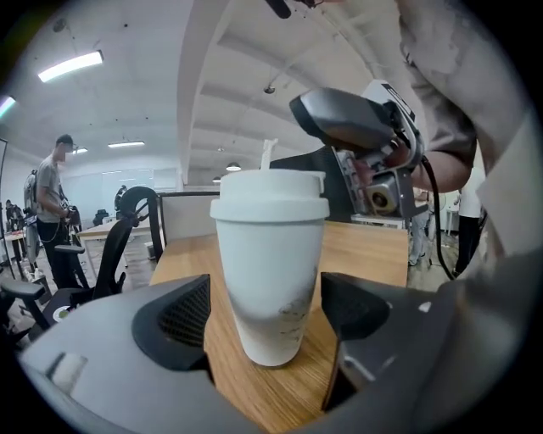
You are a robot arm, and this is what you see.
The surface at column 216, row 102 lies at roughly 260.8cm from the camera.
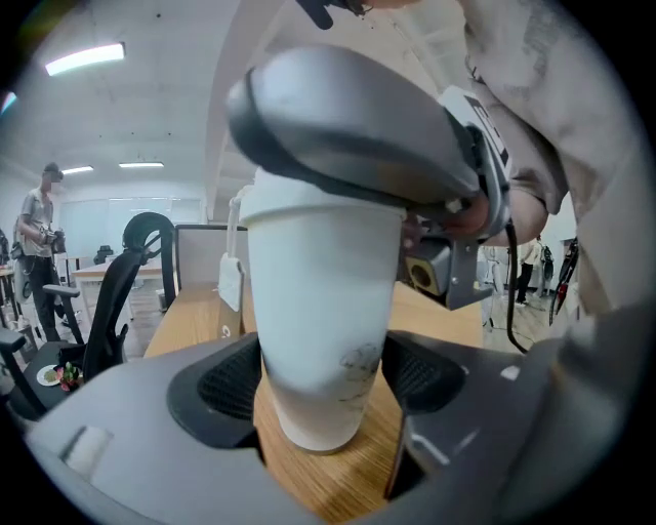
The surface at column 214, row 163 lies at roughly 182.4cm from the camera.
